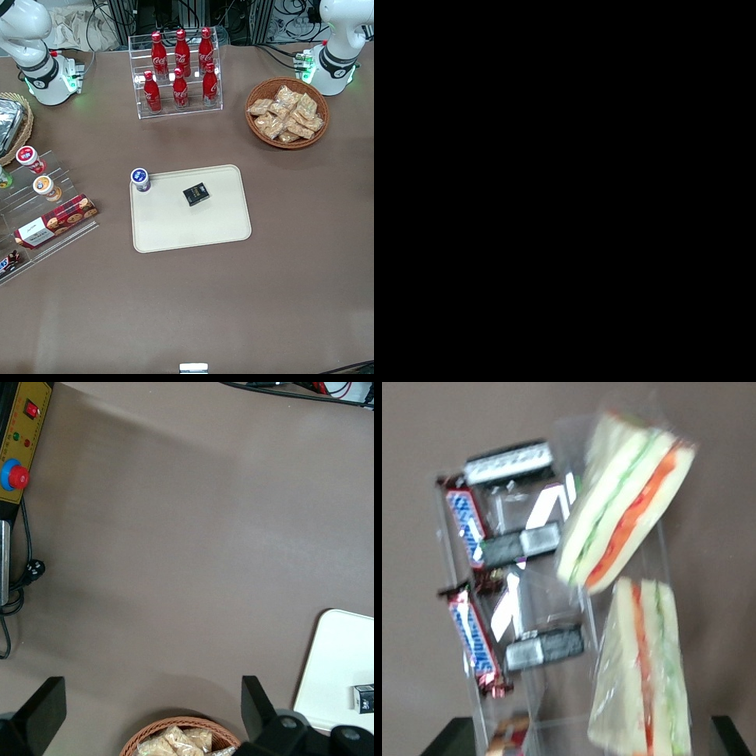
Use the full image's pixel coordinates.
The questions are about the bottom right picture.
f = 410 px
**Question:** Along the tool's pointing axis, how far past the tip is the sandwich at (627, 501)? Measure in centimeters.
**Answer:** 13.7 centimeters

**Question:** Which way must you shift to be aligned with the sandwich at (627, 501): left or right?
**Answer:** right

